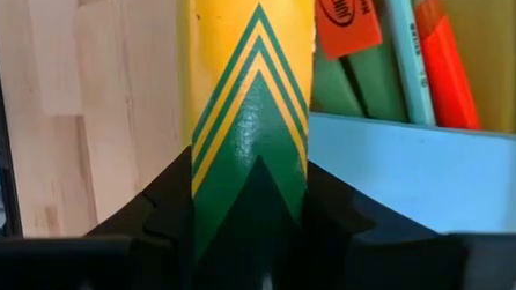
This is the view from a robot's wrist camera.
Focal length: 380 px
If the image were mirrored left to right before planning, on which side, left or right, would the teal notepad appear?
a) left
b) right
Answer: a)
If you average the pixel positions of the teal notepad and the orange eraser, is the result to the right or left of the orange eraser?
a) left
b) right
Answer: b)
If this photo were turned upside down, which would then appear lower in it: the teal notepad or the orange eraser?
a) the teal notepad
b) the orange eraser
Answer: b)
